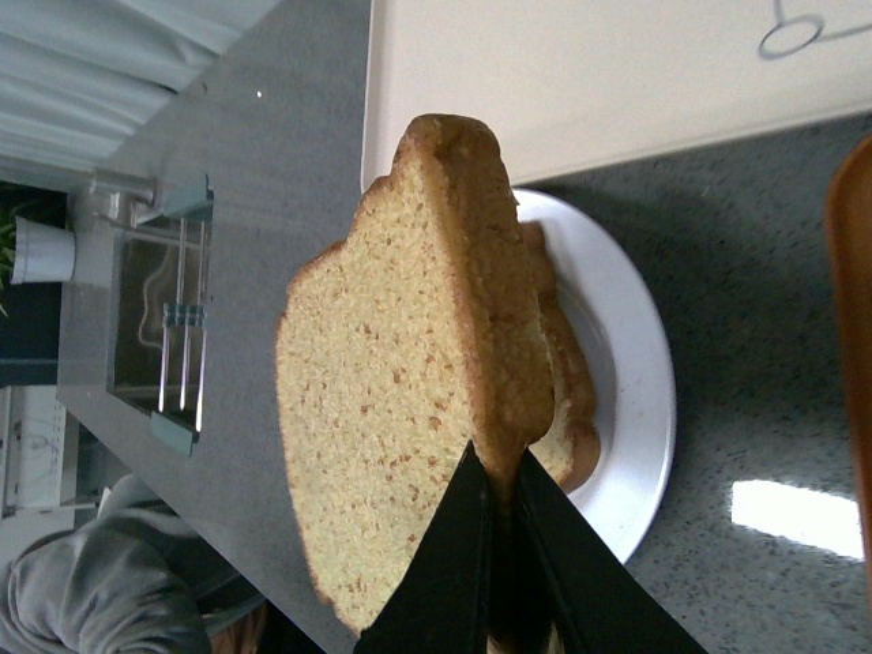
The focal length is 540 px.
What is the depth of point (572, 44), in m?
0.288
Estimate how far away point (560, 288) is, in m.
0.264
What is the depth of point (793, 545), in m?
0.208
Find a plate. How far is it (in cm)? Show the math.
Location: (604, 296)
Edge pixels: (580, 211), (640, 540)
Size in the image = sqrt((640 - 580)^2 + (540 - 211)^2) = 334 px
Real size: about 14.3 cm
Depth = focal length * real size / size in the image = 540 * 14.3 / 334 = 23.1 cm
